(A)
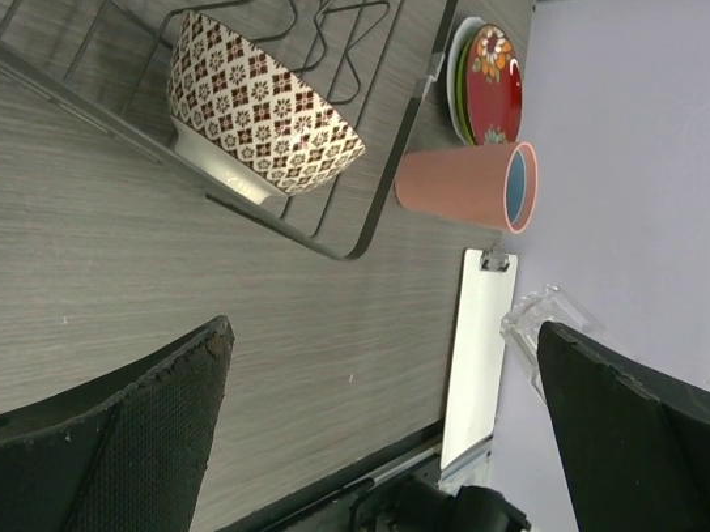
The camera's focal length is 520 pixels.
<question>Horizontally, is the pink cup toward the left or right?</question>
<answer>right</answer>
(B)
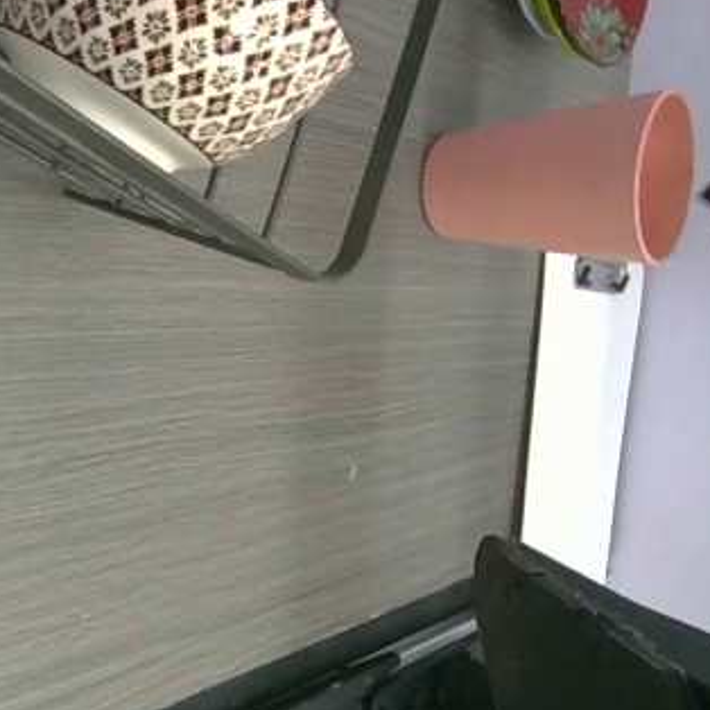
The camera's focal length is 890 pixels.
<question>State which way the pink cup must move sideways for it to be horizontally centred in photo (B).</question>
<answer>left</answer>
